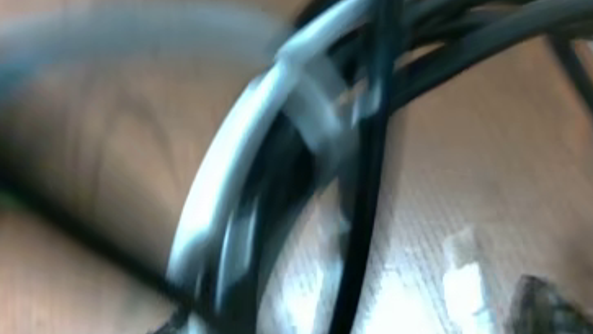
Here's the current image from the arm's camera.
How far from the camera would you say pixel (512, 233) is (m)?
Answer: 0.196
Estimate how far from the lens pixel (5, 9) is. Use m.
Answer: 0.488
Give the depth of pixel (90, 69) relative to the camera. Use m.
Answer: 0.387
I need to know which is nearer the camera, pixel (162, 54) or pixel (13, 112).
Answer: pixel (162, 54)
